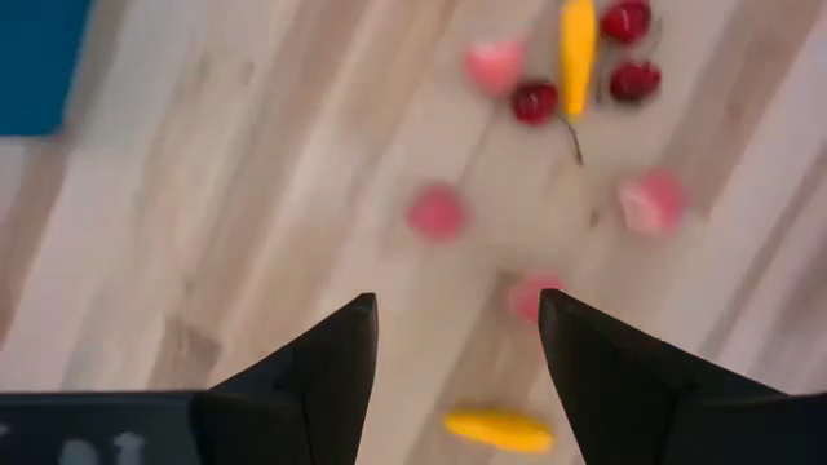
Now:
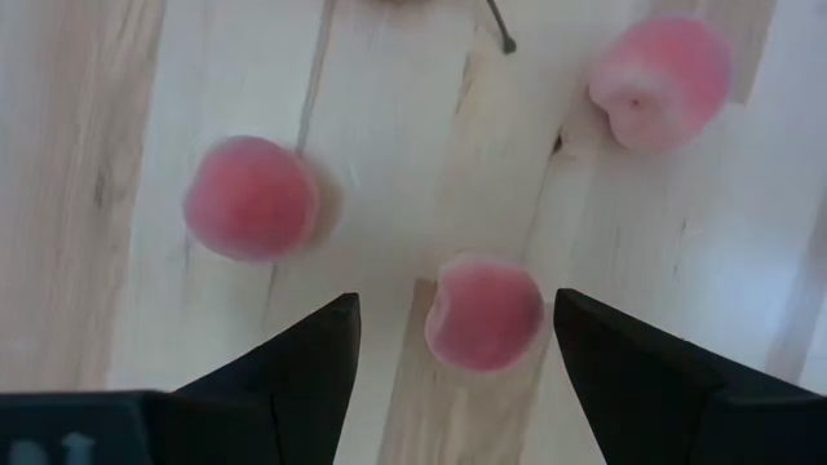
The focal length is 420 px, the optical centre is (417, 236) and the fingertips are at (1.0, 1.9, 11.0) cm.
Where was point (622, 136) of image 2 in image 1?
[628, 223]
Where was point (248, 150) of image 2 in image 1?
[437, 193]
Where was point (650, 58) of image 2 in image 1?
[645, 191]
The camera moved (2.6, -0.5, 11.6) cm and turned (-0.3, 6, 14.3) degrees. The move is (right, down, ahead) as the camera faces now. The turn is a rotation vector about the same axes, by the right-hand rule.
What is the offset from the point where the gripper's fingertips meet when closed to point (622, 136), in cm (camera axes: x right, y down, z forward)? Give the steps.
Same point in image 1: (628, 223)
Lens distortion: small
Corrected for the turn = (628, 223) rotated by (0.3, -6, -14.3) degrees = (567, 177)
Shift in x = 567 - 622 = -55 px
Pixels from centre = 567 - 417 = 150 px
Depth = (focal length · move right - pixels from centre · move ahead) / shift = (420 · 2.6 - 150 · 11.6) / (-55) = (1092 - 1740) / (-55) = -648 / (-55) = 11.8 cm
Right of the camera = (x - centre x) · depth / focal length = (622 - 417) · 11.8 / 420 = 5.8 cm
Down from the camera = (y - centre y) · depth / focal length = (136 - 236) · 11.8 / 420 = -2.8 cm
Offset = (right, down, depth) - fingertips = (5.8, -2.8, 11.8) - (1.0, 1.9, 11.0) = (4.8, -4.7, 0.8) cm
Would closing now pinch that exact spot? no
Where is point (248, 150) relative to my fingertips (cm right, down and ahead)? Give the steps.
Same point in image 1: (437, 193)
Lens distortion: small
Corrected for the turn = (437, 193) rotated by (0.3, -6, -14.3) degrees = (382, 193)
Shift in x = 382 - 248 = 134 px
Pixels from centre = 382 - 417 = -35 px
Depth = (focal length · move right - pixels from centre · move ahead) / shift = (420 · 2.6 - (-35) · 11.6) / 134 = (1092 - (-406)) / 134 = 1498 / 134 = 11.2 cm
Right of the camera = (x - centre x) · depth / focal length = (248 - 417) · 11.2 / 420 = -4.5 cm
Down from the camera = (y - centre y) · depth / focal length = (150 - 236) · 11.2 / 420 = -2.3 cm
Offset = (right, down, depth) - fingertips = (-4.5, -2.3, 11.2) - (1.0, 1.9, 11.0) = (-5.5, -4.2, 0.2) cm
Would closing now pinch that exact spot? no
